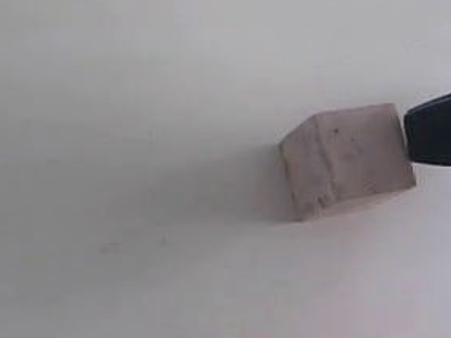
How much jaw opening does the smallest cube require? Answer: Just about 5.3 centimetres.
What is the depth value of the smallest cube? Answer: Its depth is about 32.8 centimetres.
